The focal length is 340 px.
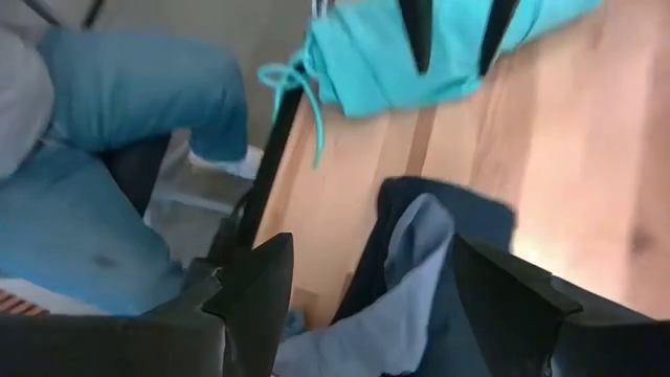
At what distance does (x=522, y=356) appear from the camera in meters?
0.07

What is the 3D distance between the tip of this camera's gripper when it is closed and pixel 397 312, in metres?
0.14

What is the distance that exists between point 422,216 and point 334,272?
0.387 feet

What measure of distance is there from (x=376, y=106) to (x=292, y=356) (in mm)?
237

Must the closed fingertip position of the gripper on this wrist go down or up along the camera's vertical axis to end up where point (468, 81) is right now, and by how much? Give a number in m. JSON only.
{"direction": "up", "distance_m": 0.123}

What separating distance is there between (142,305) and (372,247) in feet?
1.87

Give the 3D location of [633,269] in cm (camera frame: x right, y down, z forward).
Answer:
(24.0, 6.5, 27.2)

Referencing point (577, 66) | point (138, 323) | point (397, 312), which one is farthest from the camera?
point (577, 66)

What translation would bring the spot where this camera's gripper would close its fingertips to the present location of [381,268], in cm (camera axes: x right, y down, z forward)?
(2.4, 4.5, 16.8)

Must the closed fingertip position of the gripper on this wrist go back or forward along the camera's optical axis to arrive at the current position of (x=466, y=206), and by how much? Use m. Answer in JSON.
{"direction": "forward", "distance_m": 0.140}

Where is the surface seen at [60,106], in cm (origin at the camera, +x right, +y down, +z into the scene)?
(-51.4, -15.5, 61.4)

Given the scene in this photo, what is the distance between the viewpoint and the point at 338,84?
0.32 m

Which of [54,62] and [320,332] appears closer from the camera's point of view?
[320,332]

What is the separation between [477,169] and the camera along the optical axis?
315mm

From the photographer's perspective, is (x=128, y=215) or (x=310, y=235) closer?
(x=310, y=235)

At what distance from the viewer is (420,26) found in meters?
0.18

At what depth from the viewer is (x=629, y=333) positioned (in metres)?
0.05

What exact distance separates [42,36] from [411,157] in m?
0.72

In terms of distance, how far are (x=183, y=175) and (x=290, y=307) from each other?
1171 millimetres

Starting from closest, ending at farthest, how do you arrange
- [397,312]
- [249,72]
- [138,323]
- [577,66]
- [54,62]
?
1. [138,323]
2. [397,312]
3. [577,66]
4. [54,62]
5. [249,72]

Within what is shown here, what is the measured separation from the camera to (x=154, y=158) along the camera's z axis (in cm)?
80.5

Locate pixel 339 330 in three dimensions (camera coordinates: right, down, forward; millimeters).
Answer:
(0, 105, 253)

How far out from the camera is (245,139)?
0.96m

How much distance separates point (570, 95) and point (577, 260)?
15.2cm

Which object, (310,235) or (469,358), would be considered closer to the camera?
(469,358)

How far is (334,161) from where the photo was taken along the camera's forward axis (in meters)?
0.34

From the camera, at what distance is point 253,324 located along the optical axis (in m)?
0.07
